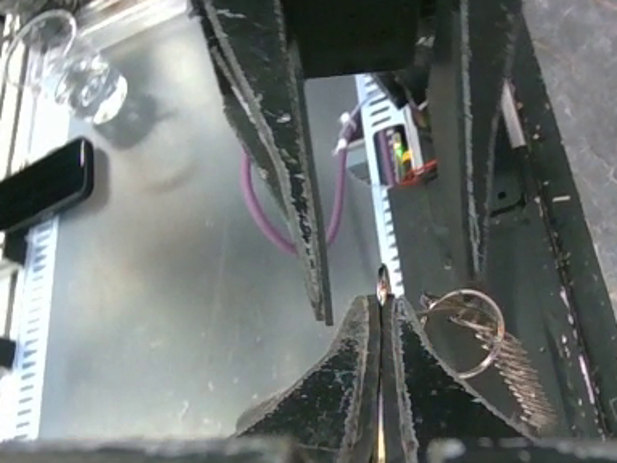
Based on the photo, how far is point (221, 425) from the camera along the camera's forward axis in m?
0.547

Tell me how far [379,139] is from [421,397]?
1.662ft

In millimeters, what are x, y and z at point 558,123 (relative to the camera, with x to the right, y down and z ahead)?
(191, -83, 513)

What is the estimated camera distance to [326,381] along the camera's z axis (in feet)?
0.318

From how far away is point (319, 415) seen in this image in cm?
8.5

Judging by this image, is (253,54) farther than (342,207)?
No

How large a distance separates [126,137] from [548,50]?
0.432 metres

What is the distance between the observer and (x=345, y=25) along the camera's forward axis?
193 mm

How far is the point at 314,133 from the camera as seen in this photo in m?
0.620

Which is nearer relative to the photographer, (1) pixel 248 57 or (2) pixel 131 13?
(1) pixel 248 57

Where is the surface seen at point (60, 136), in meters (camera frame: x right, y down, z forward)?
(-0.268, -0.104, 0.794)

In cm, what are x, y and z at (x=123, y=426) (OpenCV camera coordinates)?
(-15.0, 16.1, 59.2)

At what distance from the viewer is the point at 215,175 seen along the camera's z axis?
2.163ft

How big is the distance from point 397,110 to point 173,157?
0.771ft

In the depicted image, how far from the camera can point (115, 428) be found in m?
0.596

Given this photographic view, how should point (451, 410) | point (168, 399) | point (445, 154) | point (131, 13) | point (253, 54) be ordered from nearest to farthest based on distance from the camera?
point (451, 410)
point (253, 54)
point (445, 154)
point (168, 399)
point (131, 13)

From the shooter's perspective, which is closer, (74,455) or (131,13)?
(74,455)

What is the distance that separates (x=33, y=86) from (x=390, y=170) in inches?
19.60

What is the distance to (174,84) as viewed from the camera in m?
0.739

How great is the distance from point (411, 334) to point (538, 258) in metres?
0.388

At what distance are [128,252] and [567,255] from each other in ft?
1.320

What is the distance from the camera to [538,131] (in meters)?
0.529

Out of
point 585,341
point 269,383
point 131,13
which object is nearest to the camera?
point 585,341
